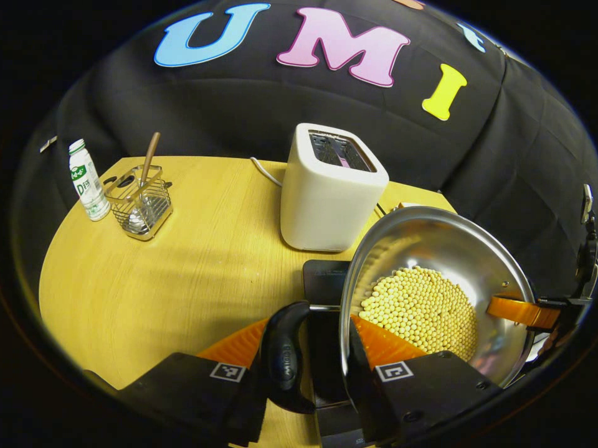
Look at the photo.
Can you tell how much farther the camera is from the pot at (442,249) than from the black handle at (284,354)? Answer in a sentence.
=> Relative to the black handle at (284,354), the pot at (442,249) is further back by 0.123 metres.
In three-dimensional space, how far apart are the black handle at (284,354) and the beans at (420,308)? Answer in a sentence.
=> The distance from the black handle at (284,354) to the beans at (420,308) is 0.163 metres.
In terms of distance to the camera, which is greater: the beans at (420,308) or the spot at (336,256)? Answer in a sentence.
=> Ranking the beans at (420,308) and the spot at (336,256) by depth, the farther comes out as the spot at (336,256).
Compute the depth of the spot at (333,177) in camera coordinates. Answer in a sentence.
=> The distance between the lens and the spot at (333,177) is 0.213 metres.
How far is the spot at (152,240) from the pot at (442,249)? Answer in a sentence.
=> The distance of the spot at (152,240) from the pot at (442,249) is about 0.444 metres.
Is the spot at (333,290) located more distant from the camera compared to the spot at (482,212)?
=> no
